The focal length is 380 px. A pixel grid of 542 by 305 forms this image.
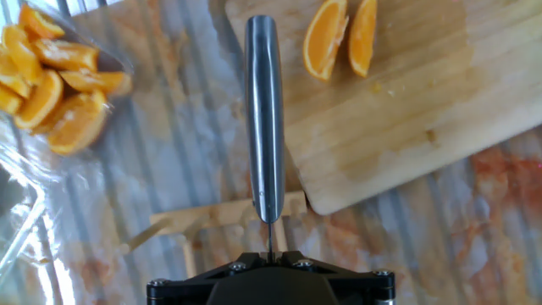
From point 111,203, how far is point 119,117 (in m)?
0.091

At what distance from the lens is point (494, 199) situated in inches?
15.46

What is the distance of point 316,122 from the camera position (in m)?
0.377

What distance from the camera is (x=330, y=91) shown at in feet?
1.236

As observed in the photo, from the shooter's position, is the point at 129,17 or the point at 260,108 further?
the point at 129,17

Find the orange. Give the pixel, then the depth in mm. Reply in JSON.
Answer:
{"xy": [340, 36], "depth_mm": 352}

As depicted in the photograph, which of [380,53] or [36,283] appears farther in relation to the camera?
[36,283]

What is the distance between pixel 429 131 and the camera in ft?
1.232

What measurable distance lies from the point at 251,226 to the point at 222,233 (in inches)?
1.21

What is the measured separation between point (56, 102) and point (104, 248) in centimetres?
15.5

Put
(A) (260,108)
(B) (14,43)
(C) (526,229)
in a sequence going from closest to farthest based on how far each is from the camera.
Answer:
(A) (260,108) → (B) (14,43) → (C) (526,229)

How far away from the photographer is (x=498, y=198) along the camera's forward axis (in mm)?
393

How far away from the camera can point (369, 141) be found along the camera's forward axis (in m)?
0.376

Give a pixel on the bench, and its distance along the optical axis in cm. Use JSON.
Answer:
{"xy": [177, 145], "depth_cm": 39.8}

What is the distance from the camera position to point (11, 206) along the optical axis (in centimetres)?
40.3

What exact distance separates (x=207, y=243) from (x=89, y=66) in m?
0.208

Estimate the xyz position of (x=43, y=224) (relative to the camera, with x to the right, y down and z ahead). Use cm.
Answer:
(-24.3, 7.0, 40.3)

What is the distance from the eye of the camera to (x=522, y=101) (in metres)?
0.374

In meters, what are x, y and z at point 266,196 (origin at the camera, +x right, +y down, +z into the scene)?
(-0.003, 0.016, 0.162)
